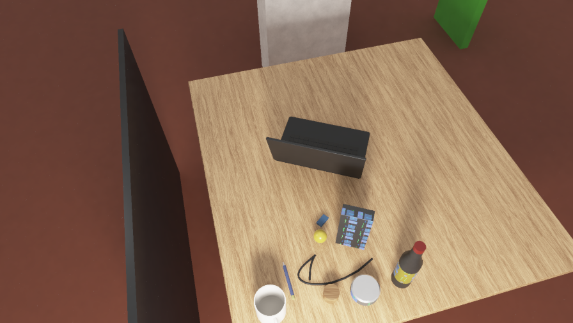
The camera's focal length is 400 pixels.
### i need the depth for the laptop at [322, 140]
(in m) Just the number.
1.54

### Which is more close to camera, the point at [357, 140] or the pen at [288, 281]?
pen at [288, 281]

### checking depth order, the point at [188, 227] or the bottle at [408, 265] nearer the camera?
bottle at [408, 265]

